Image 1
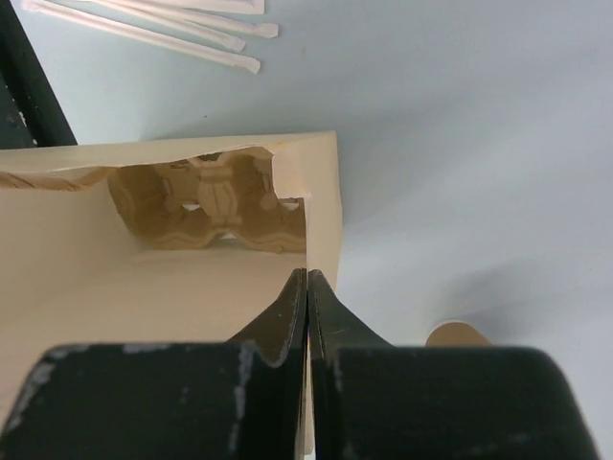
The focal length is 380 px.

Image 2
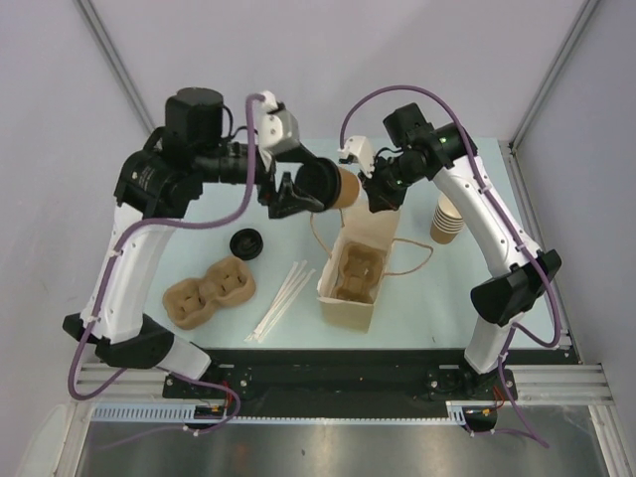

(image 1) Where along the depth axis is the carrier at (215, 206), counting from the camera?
37.3 centimeters
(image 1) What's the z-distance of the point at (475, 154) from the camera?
38.3 centimeters
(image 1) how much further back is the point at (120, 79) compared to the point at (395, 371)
34.8 centimeters
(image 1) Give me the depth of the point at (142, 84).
38.1 centimeters
